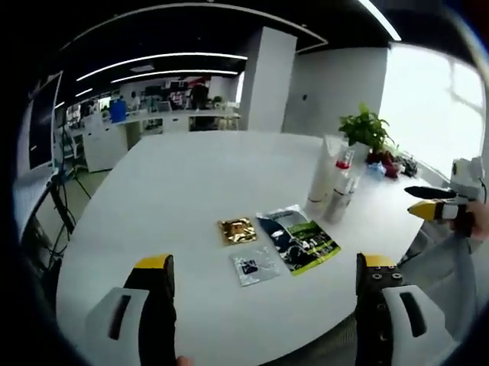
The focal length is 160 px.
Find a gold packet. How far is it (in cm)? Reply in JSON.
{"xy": [236, 229], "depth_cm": 30.3}
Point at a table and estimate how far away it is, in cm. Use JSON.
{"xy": [192, 175], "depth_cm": 46.7}
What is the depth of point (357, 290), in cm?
7.2
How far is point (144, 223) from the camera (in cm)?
26.6
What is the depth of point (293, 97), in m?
3.206
